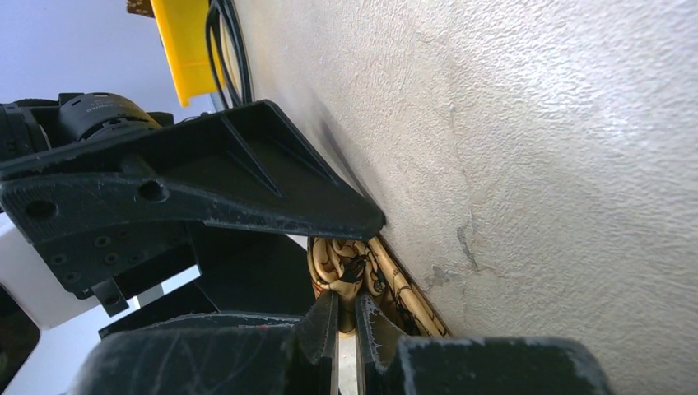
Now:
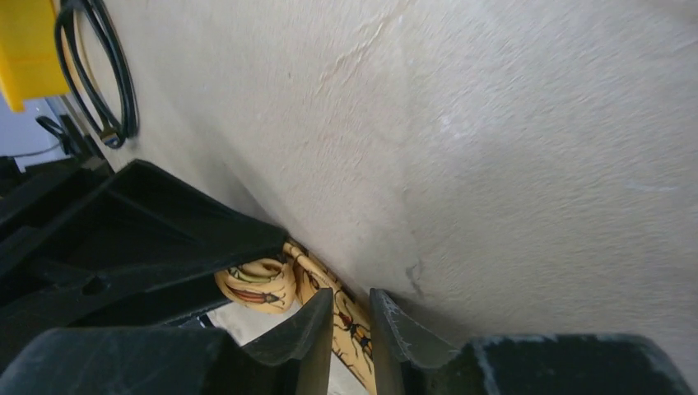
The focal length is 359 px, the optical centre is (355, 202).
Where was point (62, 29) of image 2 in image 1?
[211, 29]
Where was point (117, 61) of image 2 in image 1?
[237, 45]
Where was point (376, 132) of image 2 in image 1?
[418, 36]
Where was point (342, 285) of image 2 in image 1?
[395, 257]
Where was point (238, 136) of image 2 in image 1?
[309, 92]
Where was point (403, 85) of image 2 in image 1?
out of view
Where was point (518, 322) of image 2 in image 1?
[619, 315]
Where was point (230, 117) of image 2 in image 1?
[303, 72]
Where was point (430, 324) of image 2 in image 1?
[488, 313]
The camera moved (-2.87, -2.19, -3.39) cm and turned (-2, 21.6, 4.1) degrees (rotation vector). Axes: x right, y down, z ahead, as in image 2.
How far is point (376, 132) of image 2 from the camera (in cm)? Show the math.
Match in image 1: (418, 36)
Lens distortion: small
With the camera's turn undone = (418, 36) rotated by (2, -21.6, -4.1) degrees = (268, 19)
Disparity in y = 19 - 132 = -113 px
Pixels from centre = 19 - 202 = -183 px
Depth = (focal length * move down - pixels from centre * move ahead) / disparity = (359 * (-2.19) - (-183) * (-3.39)) / (-113) = (-786.21 - 620.37) / (-113) = -1406.58 / (-113) = 12.4 cm
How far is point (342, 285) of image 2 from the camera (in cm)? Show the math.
Match in image 1: (395, 257)
Lens distortion: small
With the camera's turn undone = (395, 257) rotated by (2, -21.6, -4.1) degrees = (261, 247)
Disparity in x = 261 - 342 = -81 px
Pixels from centre = 261 - 355 = -94 px
Depth = (focal length * move right - pixels from centre * move ahead) / disparity = (359 * (-2.87) - (-94) * (-3.39)) / (-81) = (-1030.33 - 318.66) / (-81) = -1348.99 / (-81) = 16.7 cm
